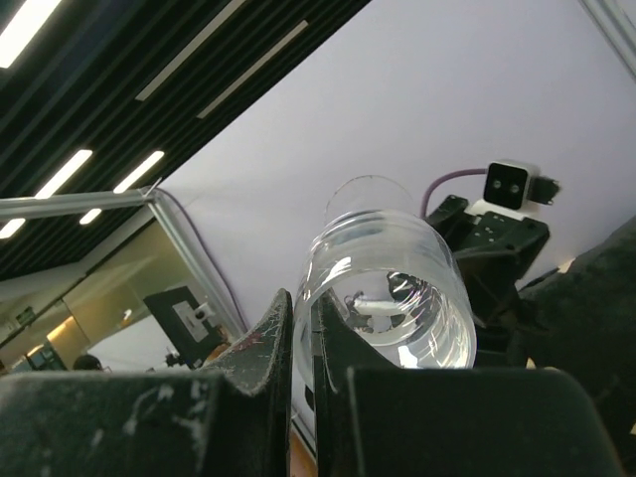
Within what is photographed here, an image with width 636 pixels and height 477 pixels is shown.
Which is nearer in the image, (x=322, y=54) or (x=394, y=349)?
(x=394, y=349)

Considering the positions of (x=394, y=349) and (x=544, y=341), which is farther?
(x=544, y=341)

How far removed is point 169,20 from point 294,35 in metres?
1.107

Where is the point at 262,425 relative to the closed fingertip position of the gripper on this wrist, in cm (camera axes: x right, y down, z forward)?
(-0.3, 0.3, -10.0)

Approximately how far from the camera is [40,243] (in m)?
3.592

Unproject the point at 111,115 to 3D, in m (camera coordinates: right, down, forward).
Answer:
(-1.336, -0.817, 2.502)

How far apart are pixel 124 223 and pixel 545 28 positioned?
418.3cm

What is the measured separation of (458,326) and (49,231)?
417.6 centimetres

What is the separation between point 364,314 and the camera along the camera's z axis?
15.9 cm

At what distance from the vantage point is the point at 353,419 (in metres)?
0.033

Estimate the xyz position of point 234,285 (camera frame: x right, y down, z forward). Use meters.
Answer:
(-0.222, 0.116, 1.030)

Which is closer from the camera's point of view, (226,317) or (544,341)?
(544,341)

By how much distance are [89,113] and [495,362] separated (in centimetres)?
267.8

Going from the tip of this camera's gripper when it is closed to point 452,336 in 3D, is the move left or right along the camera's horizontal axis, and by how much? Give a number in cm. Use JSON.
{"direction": "right", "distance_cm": 5.5}

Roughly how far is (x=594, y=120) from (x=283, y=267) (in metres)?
0.716

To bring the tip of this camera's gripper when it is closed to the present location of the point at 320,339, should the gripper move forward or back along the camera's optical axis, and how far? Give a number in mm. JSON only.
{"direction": "back", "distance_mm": 54}

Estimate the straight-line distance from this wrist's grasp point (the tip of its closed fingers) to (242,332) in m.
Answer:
0.917

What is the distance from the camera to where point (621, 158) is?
71.7 centimetres

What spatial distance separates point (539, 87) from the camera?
2.414 ft

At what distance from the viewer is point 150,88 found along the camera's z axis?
8.185 ft

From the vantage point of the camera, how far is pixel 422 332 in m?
0.157

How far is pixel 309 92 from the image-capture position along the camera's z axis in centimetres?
87.4

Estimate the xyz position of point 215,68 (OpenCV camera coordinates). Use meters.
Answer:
(-0.718, -1.214, 2.705)

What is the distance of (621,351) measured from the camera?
0.576m

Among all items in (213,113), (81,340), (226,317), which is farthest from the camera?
(81,340)

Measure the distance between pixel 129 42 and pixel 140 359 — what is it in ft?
8.383

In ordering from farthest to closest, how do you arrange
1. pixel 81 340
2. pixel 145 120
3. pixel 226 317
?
pixel 81 340, pixel 145 120, pixel 226 317
